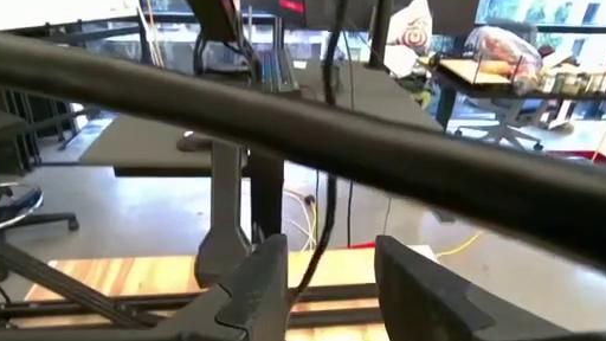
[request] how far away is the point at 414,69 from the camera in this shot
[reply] The depth is 2.674 metres.
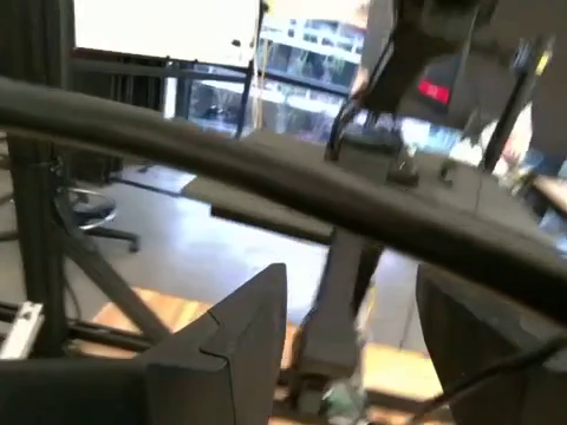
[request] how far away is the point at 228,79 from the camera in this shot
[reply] The depth is 2.914 metres.
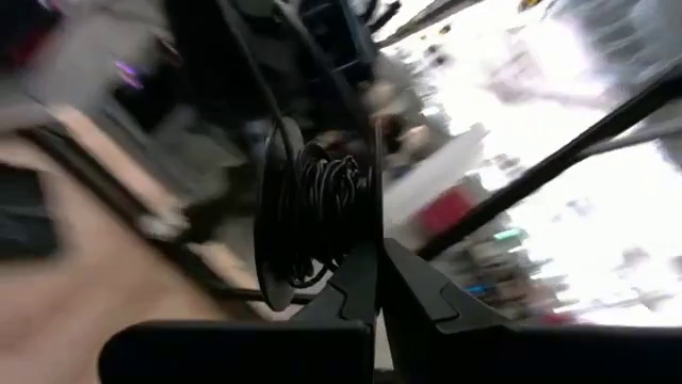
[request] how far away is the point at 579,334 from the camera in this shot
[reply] The depth is 0.035 metres.
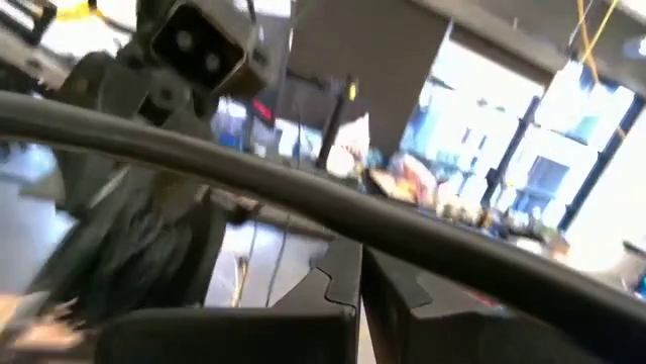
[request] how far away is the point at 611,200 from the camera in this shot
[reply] The depth is 3.921 metres.
